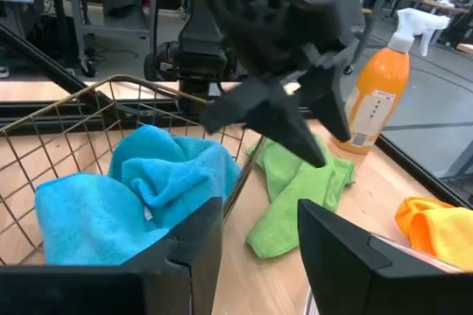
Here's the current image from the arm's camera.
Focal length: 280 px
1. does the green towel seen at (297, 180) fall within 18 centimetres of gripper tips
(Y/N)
N
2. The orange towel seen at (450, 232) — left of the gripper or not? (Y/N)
N
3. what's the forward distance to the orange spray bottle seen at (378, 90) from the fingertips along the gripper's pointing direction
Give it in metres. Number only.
0.387
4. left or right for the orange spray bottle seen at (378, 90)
right
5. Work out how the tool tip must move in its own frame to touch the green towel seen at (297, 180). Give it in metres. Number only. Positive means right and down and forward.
[0.076, 0.115, 0.271]
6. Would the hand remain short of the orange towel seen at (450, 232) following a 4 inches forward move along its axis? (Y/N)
Y
